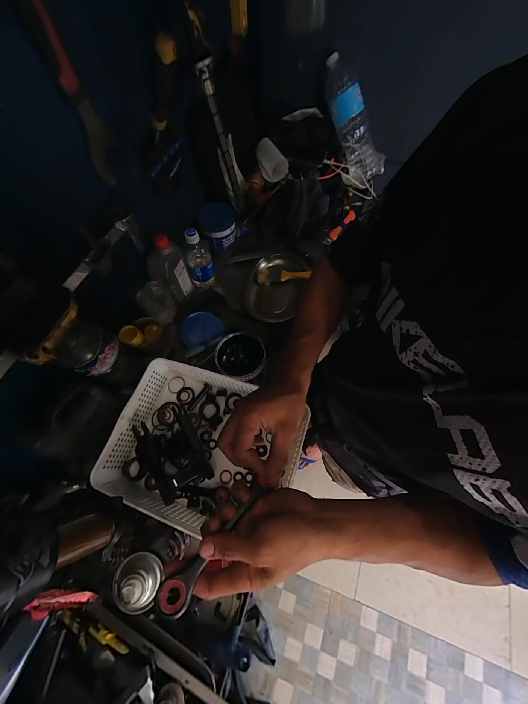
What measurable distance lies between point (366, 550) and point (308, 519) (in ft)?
0.23

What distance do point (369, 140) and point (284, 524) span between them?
1.09 metres

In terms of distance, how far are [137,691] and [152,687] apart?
0.02 m

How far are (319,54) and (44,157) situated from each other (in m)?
0.84

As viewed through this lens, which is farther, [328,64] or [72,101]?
[328,64]

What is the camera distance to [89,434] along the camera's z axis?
44.1 cm

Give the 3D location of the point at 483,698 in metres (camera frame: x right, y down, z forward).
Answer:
(0.845, 1.330, 0.975)

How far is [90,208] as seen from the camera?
0.40 m

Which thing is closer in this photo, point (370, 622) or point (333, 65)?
point (333, 65)

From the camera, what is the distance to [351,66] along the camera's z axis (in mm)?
792

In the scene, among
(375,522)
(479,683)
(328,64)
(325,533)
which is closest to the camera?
(325,533)

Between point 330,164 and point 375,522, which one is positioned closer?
point 375,522

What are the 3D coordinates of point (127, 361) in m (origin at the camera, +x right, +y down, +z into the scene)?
(-0.257, 0.019, 0.477)

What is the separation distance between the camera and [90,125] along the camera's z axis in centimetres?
36.1

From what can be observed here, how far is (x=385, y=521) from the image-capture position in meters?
0.29

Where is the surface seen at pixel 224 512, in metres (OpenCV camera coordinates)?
(-0.044, 0.177, 0.279)

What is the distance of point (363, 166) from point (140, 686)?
4.069 feet

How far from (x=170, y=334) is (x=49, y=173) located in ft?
1.24

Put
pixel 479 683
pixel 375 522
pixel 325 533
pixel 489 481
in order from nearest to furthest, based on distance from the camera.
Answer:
pixel 489 481 → pixel 325 533 → pixel 375 522 → pixel 479 683

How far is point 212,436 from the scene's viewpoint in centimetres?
51.4

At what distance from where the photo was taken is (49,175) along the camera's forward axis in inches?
13.30

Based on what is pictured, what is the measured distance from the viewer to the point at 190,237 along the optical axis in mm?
562

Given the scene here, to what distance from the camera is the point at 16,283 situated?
31.8 cm
